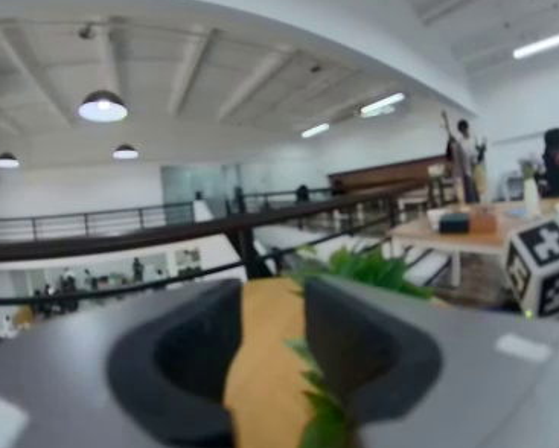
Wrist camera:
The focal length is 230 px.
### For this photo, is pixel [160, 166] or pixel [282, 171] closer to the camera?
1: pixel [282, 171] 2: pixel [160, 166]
2: pixel [160, 166]

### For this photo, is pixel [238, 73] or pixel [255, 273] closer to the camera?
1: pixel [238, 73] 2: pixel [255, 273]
2: pixel [255, 273]

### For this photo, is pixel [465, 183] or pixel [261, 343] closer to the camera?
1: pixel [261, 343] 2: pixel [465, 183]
1: pixel [261, 343]

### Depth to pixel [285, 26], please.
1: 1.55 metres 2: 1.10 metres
2: 1.10 metres

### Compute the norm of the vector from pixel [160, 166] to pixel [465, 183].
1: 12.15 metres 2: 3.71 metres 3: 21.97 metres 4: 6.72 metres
4: 6.72 metres

